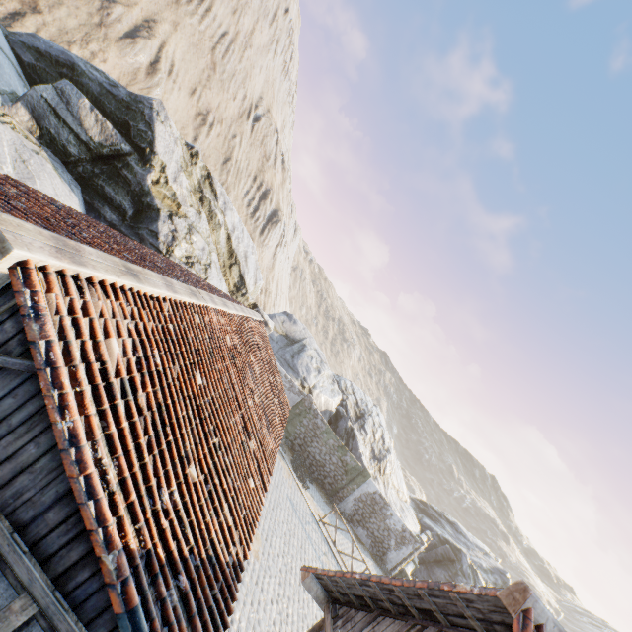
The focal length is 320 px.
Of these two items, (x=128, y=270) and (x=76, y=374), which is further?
(x=128, y=270)

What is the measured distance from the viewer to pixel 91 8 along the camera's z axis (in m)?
24.3

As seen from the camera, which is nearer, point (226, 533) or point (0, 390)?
point (0, 390)

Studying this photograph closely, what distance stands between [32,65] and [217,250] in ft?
36.1

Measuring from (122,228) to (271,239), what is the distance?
34620mm

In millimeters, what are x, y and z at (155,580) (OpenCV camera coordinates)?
(-1406, 2315, 2770)

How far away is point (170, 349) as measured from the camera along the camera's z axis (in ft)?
14.8

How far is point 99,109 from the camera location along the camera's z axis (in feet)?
47.7

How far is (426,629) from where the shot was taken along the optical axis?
429 centimetres

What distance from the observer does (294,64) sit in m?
67.7

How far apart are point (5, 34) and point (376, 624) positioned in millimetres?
24678

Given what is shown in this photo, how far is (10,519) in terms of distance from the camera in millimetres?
2498

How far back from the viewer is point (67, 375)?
2.61 meters

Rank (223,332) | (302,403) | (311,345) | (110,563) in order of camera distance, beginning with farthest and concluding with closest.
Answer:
1. (311,345)
2. (302,403)
3. (223,332)
4. (110,563)

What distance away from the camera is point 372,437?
30469mm

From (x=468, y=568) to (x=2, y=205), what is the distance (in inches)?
1471

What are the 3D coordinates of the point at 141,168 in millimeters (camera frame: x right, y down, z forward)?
(-7834, -6636, 14203)

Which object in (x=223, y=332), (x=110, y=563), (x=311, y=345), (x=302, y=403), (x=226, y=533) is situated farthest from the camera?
(x=311, y=345)

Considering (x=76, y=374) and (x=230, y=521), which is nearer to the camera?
(x=76, y=374)

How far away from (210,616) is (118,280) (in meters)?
3.84

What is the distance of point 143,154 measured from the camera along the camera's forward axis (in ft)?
48.1

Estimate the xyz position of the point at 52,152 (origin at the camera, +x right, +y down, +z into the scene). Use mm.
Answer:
(-10781, -6695, 12945)

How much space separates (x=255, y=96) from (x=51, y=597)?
59.6 meters
